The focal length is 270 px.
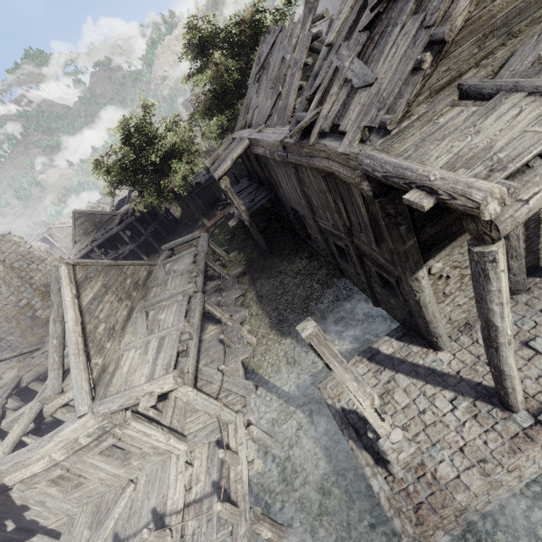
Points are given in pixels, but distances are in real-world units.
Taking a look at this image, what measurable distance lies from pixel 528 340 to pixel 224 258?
49.0 feet

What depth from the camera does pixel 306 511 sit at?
7.87 m

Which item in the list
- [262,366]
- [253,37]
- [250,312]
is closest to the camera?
[262,366]

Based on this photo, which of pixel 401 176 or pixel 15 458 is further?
pixel 15 458

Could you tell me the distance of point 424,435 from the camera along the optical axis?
251 inches

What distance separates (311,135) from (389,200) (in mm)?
2947

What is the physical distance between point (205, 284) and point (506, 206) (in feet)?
50.0

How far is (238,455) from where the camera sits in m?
7.57

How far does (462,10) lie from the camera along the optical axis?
173 inches

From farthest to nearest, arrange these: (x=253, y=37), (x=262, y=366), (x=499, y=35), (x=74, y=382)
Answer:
(x=253, y=37), (x=262, y=366), (x=74, y=382), (x=499, y=35)

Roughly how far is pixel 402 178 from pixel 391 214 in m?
1.17

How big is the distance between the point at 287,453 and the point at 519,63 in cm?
1143

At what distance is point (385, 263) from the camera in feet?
23.2

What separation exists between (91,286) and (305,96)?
9.77 m

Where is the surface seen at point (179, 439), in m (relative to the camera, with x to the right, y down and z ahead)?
(-2.91, 5.37, 8.66)

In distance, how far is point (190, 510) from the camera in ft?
24.4

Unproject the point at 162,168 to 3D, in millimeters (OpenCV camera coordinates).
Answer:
(-9656, -9055, 24047)

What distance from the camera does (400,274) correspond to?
6504 millimetres

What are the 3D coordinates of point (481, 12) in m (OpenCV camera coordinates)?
(3.60, -4.43, 4.64)

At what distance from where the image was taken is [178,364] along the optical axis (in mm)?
8344

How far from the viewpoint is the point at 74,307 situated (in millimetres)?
8789

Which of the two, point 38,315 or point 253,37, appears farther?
point 38,315

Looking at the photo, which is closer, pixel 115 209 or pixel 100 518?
pixel 100 518
